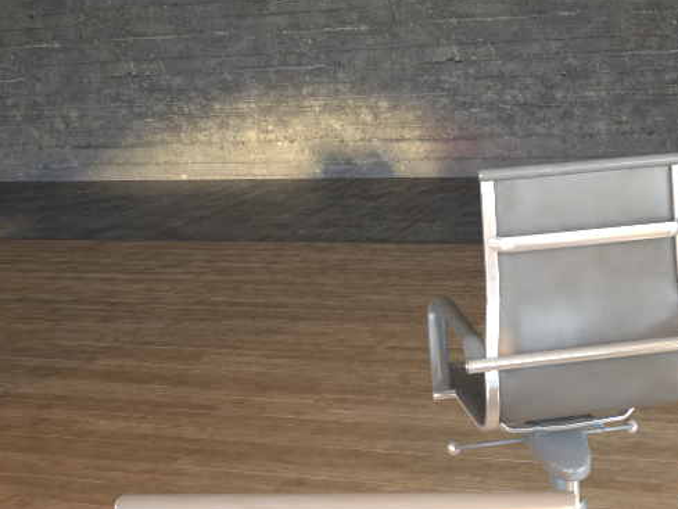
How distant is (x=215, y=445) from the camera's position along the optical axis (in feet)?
13.3

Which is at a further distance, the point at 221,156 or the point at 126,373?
the point at 221,156

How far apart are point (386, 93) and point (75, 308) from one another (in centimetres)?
459

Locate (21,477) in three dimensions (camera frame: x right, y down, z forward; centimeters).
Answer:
(-96, 66, 390)

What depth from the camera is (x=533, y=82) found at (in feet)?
31.3

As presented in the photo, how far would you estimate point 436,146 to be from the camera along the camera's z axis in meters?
9.95

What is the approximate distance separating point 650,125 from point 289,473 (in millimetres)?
6268

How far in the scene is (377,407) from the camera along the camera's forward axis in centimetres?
430

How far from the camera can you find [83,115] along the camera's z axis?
36.5 feet

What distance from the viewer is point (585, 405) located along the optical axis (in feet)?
8.52

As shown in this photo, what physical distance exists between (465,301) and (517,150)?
4302mm

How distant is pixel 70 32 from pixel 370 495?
33.6 feet

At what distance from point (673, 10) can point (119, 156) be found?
16.5ft

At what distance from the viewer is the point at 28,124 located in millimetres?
11362

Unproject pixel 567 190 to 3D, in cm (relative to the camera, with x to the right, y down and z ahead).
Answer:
(47, -13, 254)

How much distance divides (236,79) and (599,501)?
7.55m

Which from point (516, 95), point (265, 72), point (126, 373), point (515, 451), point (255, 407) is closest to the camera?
point (515, 451)

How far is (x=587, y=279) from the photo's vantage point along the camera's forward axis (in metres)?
2.58

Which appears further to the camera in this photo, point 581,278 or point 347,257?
point 347,257

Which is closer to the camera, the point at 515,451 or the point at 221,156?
the point at 515,451

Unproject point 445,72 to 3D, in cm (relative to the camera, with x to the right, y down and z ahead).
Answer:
(86, -145, 979)

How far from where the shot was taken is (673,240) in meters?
2.59

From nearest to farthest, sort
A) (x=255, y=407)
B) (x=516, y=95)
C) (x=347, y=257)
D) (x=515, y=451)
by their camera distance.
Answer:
(x=515, y=451) → (x=255, y=407) → (x=347, y=257) → (x=516, y=95)
